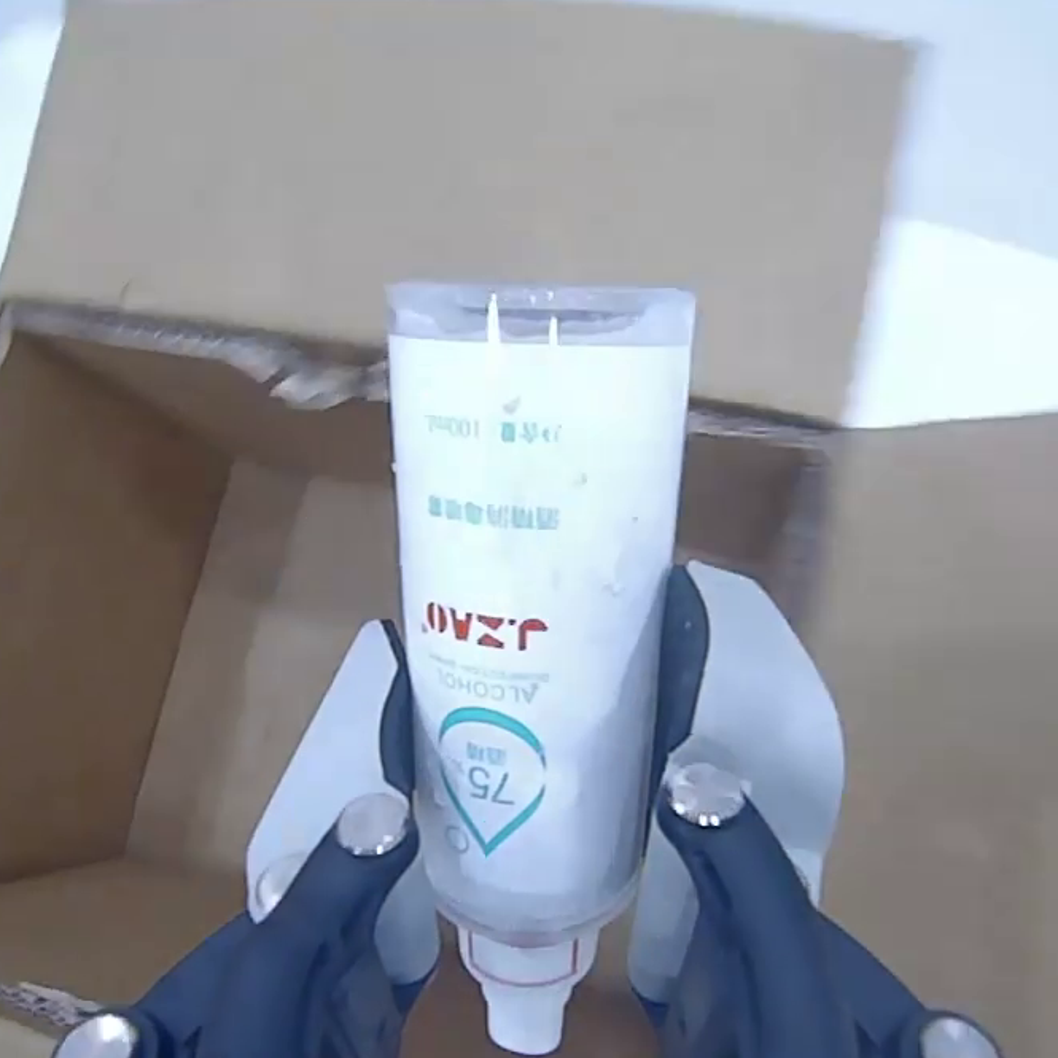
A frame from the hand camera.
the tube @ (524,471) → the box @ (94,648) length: 34.4 centimeters
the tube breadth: 3.4 centimeters
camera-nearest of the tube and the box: The tube
